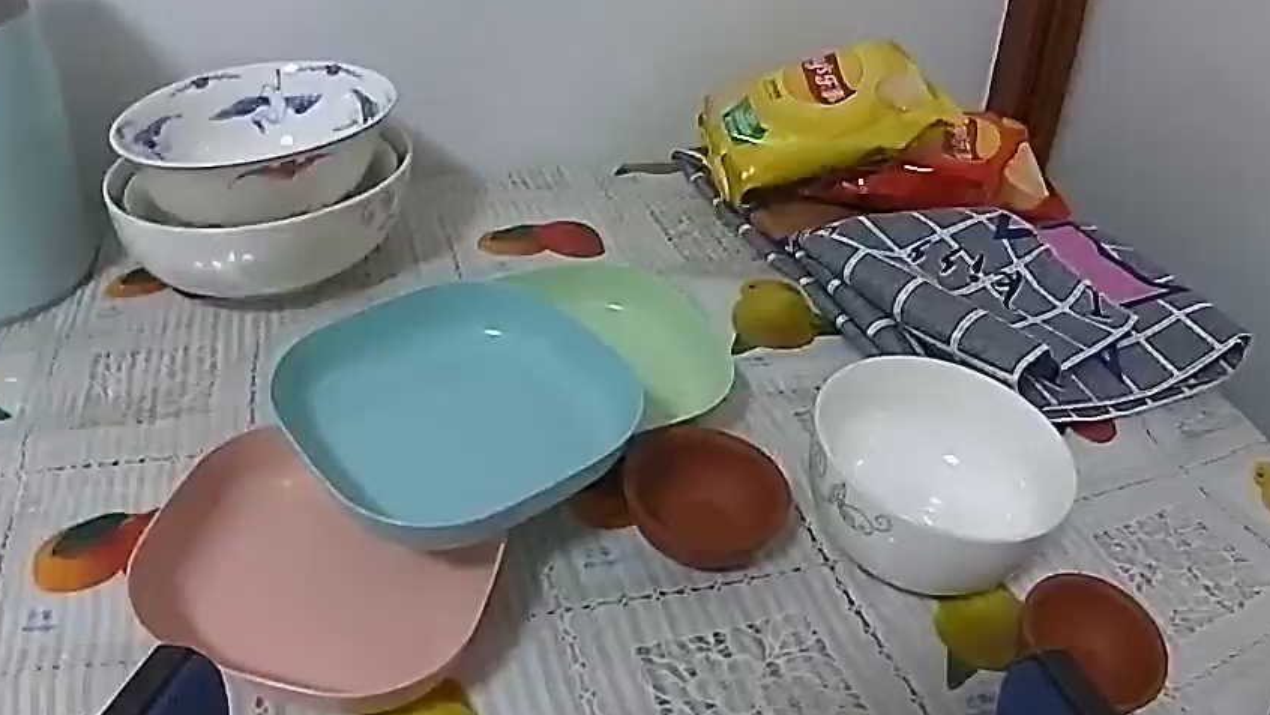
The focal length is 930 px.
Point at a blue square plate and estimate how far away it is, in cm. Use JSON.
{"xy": [449, 409], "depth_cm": 40.4}
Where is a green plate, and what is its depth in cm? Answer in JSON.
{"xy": [641, 314], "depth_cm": 52.3}
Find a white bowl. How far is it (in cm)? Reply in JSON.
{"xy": [932, 470], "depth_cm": 42.5}
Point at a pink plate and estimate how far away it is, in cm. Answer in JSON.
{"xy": [249, 571], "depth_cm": 35.4}
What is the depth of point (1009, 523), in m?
0.390
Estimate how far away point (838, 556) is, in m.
0.402
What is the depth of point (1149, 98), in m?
0.680
